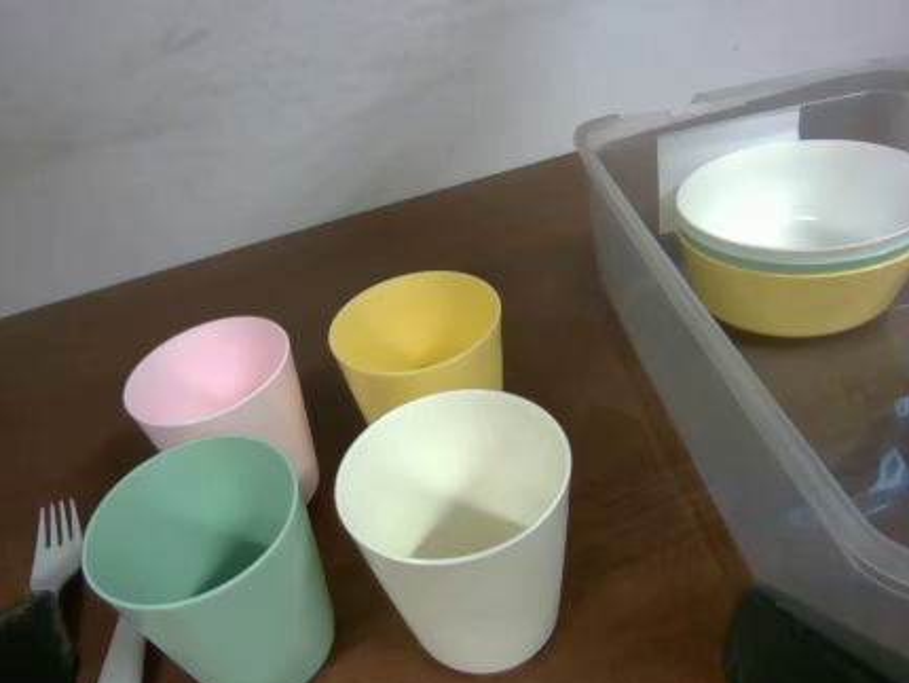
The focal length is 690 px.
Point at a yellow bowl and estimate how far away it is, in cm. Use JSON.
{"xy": [787, 305], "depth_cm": 32.3}
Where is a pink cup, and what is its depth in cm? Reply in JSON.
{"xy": [214, 388], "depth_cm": 34.1}
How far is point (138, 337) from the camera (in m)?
0.524
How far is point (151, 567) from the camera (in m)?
0.263
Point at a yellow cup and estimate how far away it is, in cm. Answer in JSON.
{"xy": [415, 335], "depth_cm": 33.7}
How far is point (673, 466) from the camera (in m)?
0.312
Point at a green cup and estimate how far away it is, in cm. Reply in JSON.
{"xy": [203, 569], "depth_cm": 29.0}
